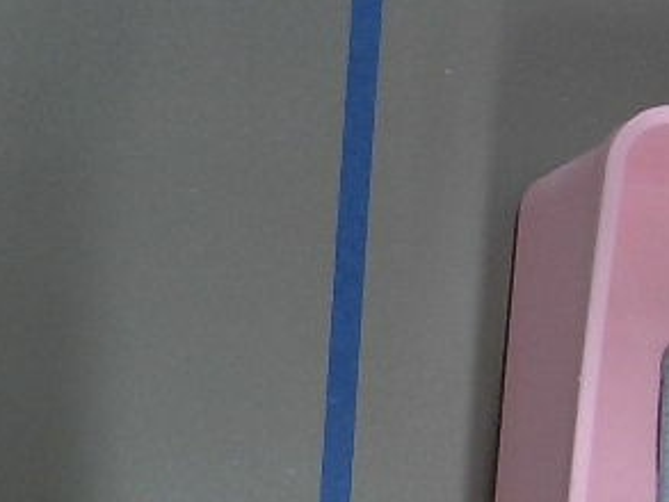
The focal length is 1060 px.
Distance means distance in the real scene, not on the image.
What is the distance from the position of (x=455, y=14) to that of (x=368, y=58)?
0.03 metres

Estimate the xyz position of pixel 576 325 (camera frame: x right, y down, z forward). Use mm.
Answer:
(59, 18, 264)

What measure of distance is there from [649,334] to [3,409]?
0.21 meters

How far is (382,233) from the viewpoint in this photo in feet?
1.14

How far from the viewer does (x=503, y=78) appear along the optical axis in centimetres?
35.0

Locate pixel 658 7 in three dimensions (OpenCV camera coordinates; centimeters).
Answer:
(10.5, -7.9, 35.5)

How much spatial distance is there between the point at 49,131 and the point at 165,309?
0.07 metres

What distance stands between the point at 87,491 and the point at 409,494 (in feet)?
0.35

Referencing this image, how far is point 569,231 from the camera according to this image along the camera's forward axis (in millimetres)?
282

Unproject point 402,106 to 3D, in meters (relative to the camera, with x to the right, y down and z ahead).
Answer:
(0.022, -0.047, 0.346)

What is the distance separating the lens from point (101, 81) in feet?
1.10

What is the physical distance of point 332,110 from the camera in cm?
34.4

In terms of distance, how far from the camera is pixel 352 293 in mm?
345

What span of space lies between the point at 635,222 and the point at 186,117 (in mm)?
150

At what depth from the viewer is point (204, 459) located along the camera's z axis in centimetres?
34.1

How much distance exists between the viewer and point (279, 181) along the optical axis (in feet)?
1.12

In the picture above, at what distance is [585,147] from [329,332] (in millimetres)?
103

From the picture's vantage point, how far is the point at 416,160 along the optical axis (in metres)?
0.35
